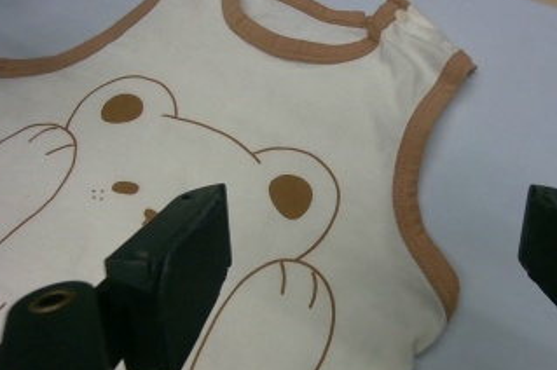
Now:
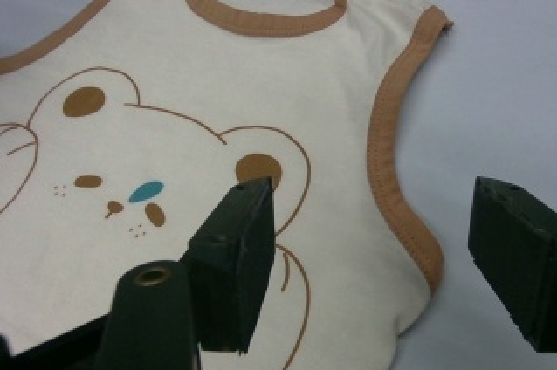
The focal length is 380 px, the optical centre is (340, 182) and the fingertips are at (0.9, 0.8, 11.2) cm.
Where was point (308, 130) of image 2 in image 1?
[338, 156]
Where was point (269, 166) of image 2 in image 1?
[300, 188]
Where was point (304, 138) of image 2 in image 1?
[334, 164]
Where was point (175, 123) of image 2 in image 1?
[211, 137]
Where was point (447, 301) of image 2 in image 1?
[462, 328]
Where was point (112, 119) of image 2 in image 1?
[150, 128]
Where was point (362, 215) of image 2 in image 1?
[386, 242]
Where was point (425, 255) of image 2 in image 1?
[443, 285]
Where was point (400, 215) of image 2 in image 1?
[422, 245]
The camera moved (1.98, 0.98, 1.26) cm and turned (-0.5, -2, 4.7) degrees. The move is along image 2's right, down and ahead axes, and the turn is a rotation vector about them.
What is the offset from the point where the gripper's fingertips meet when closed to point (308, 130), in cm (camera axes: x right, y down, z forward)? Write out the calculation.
Same point in image 1: (338, 156)
Lens distortion: small
Without the rotation = (338, 156) rotated by (0.5, 2, -4.7) degrees = (349, 152)
Shift in x = 349 - 308 = 41 px
Pixels from centre = 349 - 340 = 9 px
Depth = (focal length * move right - pixels from centre * move ahead) / shift = (380 * 1.98 - 9 * 1.26) / 41 = (752.4 - 11.34) / 41 = 741.06 / 41 = 18.1 cm
Right of the camera = (x - centre x) * depth / focal length = (308 - 340) * 18.1 / 380 = -1.5 cm
Down from the camera = (y - centre y) * depth / focal length = (130 - 182) * 18.1 / 380 = -2.5 cm
From the fingertips = (right, down, depth) - fingertips = (-1.5, -2.5, 18.1) - (0.9, 0.8, 11.2) = (-2.4, -3.3, 6.9) cm
Would the fingertips close on that exact spot? no
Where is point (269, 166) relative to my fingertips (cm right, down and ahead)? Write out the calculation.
Same point in image 1: (300, 188)
Lens distortion: small
Without the rotation = (300, 188) rotated by (0.5, 2, -4.7) degrees = (314, 187)
Shift in x = 314 - 269 = 45 px
Pixels from centre = 314 - 340 = -26 px
Depth = (focal length * move right - pixels from centre * move ahead) / shift = (380 * 1.98 - (-26) * 1.26) / 45 = (752.4 - (-32.76)) / 45 = 785.16 / 45 = 17.4 cm
Right of the camera = (x - centre x) * depth / focal length = (269 - 340) * 17.4 / 380 = -3.3 cm
Down from the camera = (y - centre y) * depth / focal length = (166 - 182) * 17.4 / 380 = -0.7 cm
From the fingertips = (right, down, depth) - fingertips = (-3.3, -0.7, 17.4) - (0.9, 0.8, 11.2) = (-4.2, -1.5, 6.2) cm
Would the fingertips close on that exact spot? no
